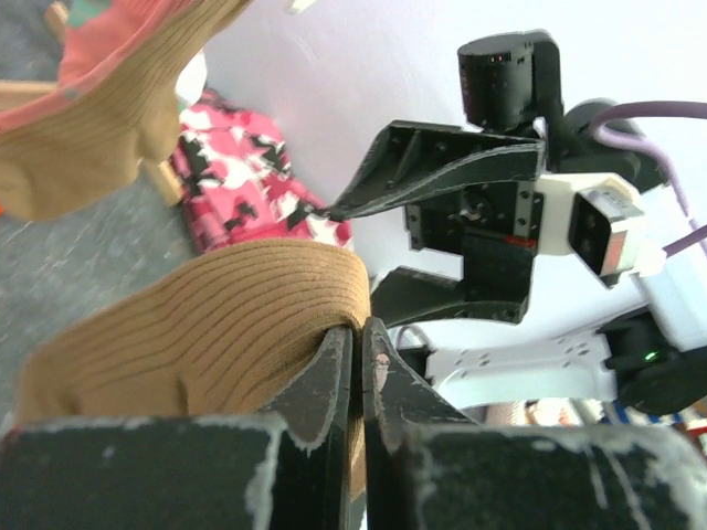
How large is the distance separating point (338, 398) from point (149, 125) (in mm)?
343

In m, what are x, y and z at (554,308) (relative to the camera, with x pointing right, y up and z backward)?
(0.354, -0.077, -0.833)

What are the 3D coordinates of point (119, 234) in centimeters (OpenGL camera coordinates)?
(-24.9, 3.2, -51.2)

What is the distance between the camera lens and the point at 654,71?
609mm

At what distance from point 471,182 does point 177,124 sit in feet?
0.837

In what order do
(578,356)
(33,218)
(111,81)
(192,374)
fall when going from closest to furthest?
1. (192,374)
2. (111,81)
3. (33,218)
4. (578,356)

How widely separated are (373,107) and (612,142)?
1.461 feet

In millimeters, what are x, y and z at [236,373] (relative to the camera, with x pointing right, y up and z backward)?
(-33, -31, -138)

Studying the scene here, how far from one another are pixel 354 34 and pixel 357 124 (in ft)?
0.418

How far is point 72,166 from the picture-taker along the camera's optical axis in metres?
0.368

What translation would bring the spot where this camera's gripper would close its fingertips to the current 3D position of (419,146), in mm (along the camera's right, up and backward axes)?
(39, 92, -145)

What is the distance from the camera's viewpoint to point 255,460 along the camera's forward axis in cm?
3.2

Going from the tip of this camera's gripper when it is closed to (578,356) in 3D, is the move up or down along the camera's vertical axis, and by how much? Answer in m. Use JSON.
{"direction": "down", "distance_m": 0.077}

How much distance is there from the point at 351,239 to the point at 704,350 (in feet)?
1.624

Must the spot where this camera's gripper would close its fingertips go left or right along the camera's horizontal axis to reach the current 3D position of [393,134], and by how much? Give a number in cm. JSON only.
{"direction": "right", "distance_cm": 2.4}

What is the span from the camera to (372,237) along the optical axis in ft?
2.772

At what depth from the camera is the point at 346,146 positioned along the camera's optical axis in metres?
0.769

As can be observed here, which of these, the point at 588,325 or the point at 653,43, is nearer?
the point at 653,43

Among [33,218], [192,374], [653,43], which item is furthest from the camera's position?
[653,43]

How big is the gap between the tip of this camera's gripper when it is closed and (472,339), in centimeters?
79.8

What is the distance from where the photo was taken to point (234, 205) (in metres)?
0.602

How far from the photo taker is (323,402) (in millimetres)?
82

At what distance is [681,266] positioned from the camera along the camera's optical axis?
39.8 cm

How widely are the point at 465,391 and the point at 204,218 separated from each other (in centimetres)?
36.3

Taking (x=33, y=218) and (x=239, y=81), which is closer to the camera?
(x=33, y=218)

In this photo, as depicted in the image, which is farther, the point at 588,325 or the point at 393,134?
the point at 588,325

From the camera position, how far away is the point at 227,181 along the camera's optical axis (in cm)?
61.1
